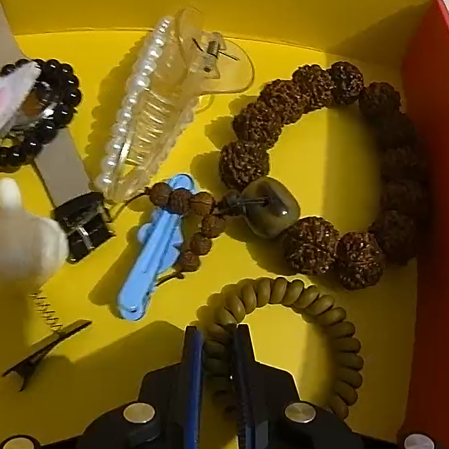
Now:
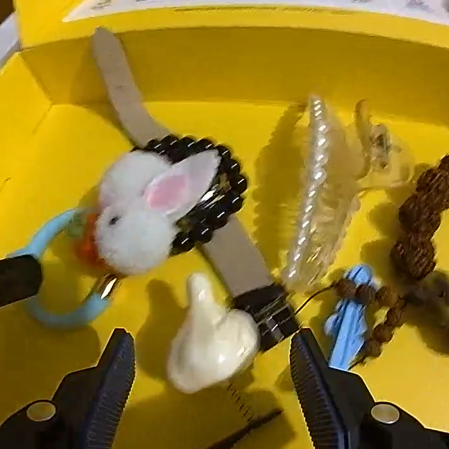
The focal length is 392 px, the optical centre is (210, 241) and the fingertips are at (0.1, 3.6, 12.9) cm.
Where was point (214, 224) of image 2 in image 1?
[43, 137]
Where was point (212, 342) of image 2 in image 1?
[7, 242]
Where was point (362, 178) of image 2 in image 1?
[182, 83]
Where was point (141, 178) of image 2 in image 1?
out of view
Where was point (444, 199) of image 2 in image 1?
[288, 109]
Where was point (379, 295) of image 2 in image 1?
[192, 201]
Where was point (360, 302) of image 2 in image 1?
[175, 210]
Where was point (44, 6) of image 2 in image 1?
out of view
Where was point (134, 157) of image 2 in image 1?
out of view
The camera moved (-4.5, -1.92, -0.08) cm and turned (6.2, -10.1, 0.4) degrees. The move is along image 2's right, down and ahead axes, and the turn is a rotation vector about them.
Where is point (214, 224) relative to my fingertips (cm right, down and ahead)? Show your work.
In image 1: (43, 137)
Lens distortion: too large to triangulate
Estimated depth ~ 16.7 cm
Right of the camera = (x - centre x) * depth / focal length = (214 - 210) * 16.7 / 392 = 0.2 cm
Down from the camera = (y - centre y) * depth / focal length = (224 - 241) * 16.7 / 392 = -0.7 cm
From the fingertips = (right, down, depth) - fingertips = (0.2, -0.7, 16.7) - (0.1, 3.6, 12.9) = (0.1, -4.3, 3.8) cm
Between the fingers? no
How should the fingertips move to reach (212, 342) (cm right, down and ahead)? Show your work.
In image 1: (7, 242)
Lens distortion: too large to triangulate
Estimated depth ~ 12.5 cm
Right of the camera = (x - centre x) * depth / focal length = (212 - 210) * 12.5 / 392 = 0.1 cm
Down from the camera = (y - centre y) * depth / focal length = (342 - 241) * 12.5 / 392 = 3.2 cm
From the fingertips = (right, down, depth) - fingertips = (0.1, 3.2, 12.5) - (0.1, 3.6, 12.9) = (0.0, -0.4, -0.4) cm
Between the fingers? yes
